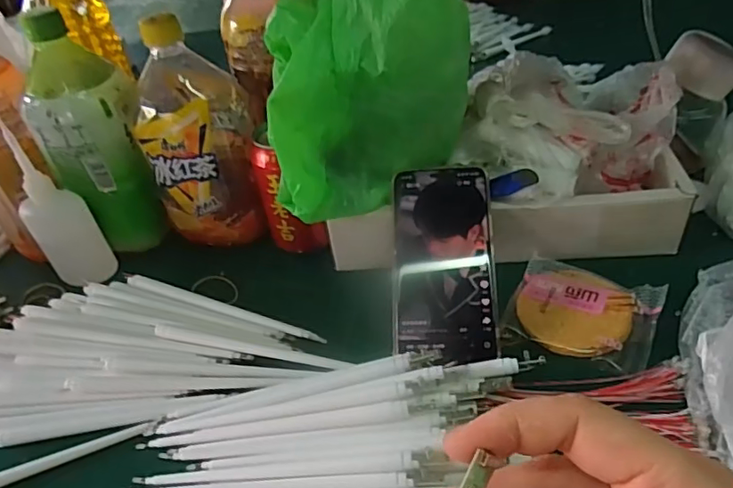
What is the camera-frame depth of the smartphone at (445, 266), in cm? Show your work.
Opposite edges: (439, 168), (450, 363)
True size parallel to the image plane ≈ 15.0 cm
Size in pixels = √((450 - 439)² + (363 - 168)²) = 195 px
Focal length ≈ 560 px
Distance = focal length × true size / size in pixels = 560 × 15.0 / 195 = 43.1 cm
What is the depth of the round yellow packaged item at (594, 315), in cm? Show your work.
Opposite edges: (510, 296), (654, 334)
True size parallel to the image plane ≈ 11.5 cm
Size in pixels = √((654 - 510)² + (334 - 296)²) = 149 px
Distance = focal length × true size / size in pixels = 560 × 11.5 / 149 = 43.2 cm
